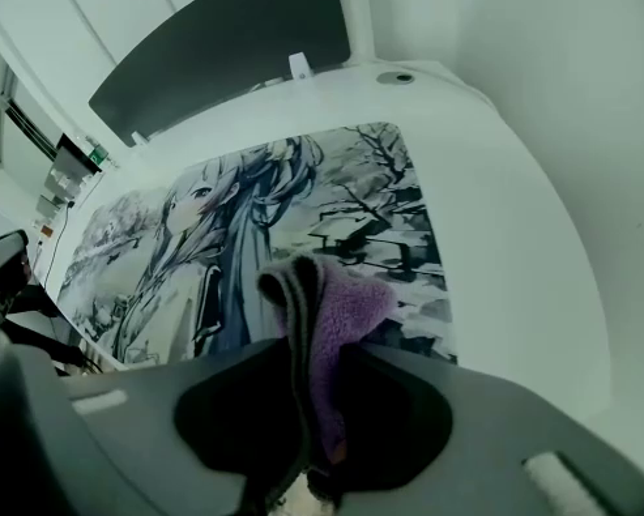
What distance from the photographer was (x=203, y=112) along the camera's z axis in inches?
16.06

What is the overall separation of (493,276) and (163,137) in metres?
0.76

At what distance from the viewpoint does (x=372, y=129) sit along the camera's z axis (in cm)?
20.2

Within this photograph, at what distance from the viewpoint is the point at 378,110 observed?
0.22m

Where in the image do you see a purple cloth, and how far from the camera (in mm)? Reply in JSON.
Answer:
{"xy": [337, 306], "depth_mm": 94}

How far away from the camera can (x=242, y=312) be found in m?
0.15

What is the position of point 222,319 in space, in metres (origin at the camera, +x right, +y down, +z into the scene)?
(-0.080, 0.051, 0.147)

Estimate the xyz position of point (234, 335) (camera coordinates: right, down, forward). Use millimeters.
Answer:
(-66, 60, 140)

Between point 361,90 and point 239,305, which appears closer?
point 239,305

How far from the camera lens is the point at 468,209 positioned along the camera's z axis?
137mm

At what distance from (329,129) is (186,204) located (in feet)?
0.70

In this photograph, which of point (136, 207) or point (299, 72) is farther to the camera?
point (299, 72)

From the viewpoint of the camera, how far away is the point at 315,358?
88 millimetres

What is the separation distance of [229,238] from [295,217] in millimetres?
70

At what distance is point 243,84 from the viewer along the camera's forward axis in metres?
0.35

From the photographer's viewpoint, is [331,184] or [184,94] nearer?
[331,184]

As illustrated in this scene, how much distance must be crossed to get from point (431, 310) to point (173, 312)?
0.22 m

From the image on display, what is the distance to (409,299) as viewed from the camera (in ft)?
0.40
